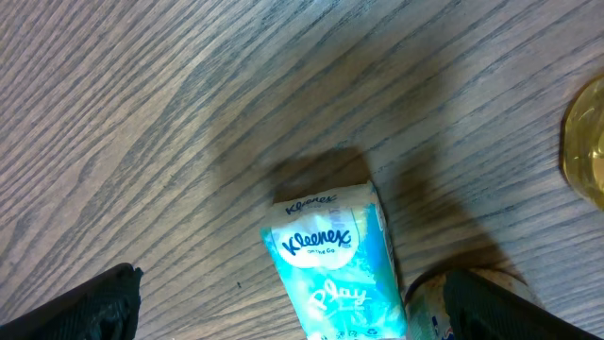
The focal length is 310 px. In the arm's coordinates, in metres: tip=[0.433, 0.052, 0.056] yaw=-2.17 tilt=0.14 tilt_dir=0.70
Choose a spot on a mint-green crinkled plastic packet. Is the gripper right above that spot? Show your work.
Mint-green crinkled plastic packet: at (324, 234)
Where the gripper would land: (311, 218)
Error right in the image ~ 0.005 m
Error up in the image ~ -0.006 m
Image right, in the arm's axes = (cos(yaw), sin(yaw)) = (cos(-2.17), sin(-2.17)) = (-0.564, -0.826)
Image up, in the arm's axes = (-sin(yaw), cos(yaw)) = (0.826, -0.564)
Move = error right * image right + error up * image up = 0.005 * (-0.564, -0.826) + (-0.006) * (0.826, -0.564) = (-0.008, -0.001) m
Target = tip + move = (0.433, 0.052) + (-0.008, -0.001) = (0.425, 0.051) m
Distance to move = sqrt((-0.008)**2 + (-0.001)**2) = 0.008 m
Lined up (within 0.02 m)? 0.008 < 0.02, so yes
